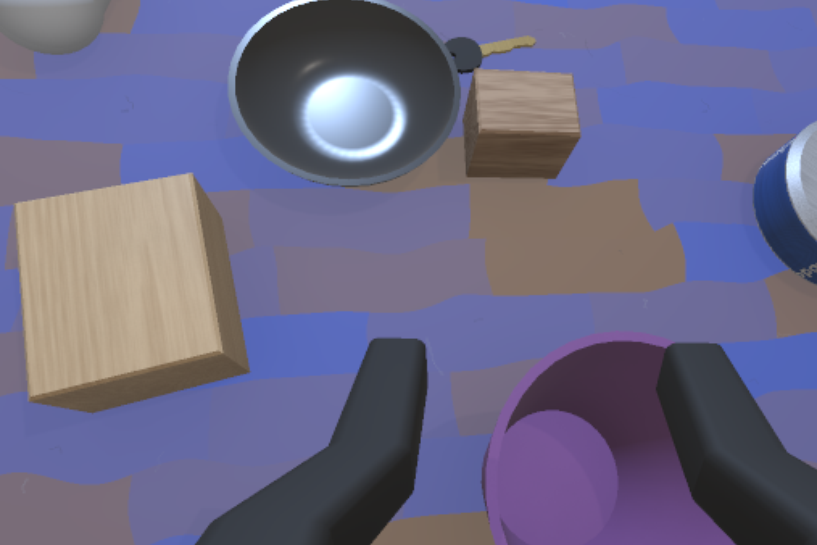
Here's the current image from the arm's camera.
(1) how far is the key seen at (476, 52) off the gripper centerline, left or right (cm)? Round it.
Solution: left by 2 centimeters
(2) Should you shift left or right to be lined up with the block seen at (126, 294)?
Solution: left
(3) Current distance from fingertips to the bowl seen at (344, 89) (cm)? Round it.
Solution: 22 centimeters
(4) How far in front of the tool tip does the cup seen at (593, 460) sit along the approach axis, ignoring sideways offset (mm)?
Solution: 83 millimeters
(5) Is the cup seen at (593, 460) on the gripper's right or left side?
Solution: right
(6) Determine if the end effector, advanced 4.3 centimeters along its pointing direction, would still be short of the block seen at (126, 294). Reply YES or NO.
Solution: YES
